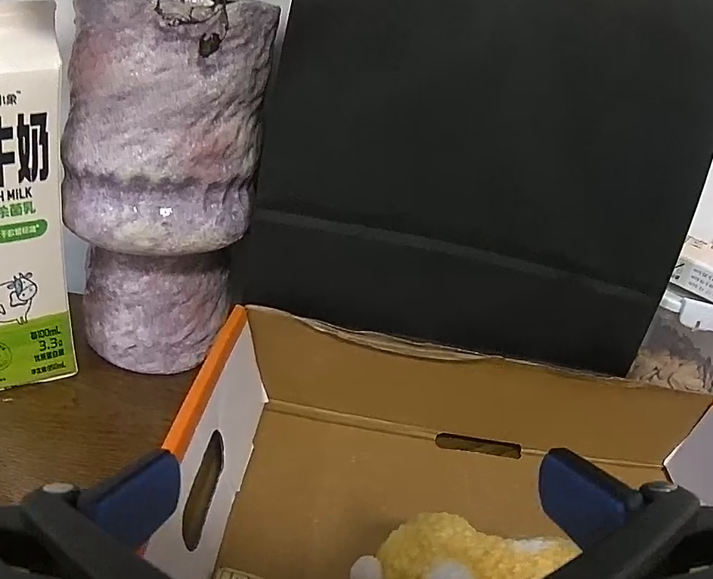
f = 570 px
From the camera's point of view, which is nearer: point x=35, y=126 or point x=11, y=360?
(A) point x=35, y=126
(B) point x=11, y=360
A
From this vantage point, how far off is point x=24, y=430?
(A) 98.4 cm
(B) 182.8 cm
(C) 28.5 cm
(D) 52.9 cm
C
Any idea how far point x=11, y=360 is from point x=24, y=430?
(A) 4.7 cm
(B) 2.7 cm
A
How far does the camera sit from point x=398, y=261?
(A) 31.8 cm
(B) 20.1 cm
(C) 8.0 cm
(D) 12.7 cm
A
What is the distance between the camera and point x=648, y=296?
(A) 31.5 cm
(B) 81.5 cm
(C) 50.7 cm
A
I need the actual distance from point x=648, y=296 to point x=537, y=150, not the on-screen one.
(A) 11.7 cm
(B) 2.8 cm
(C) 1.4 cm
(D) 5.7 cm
A
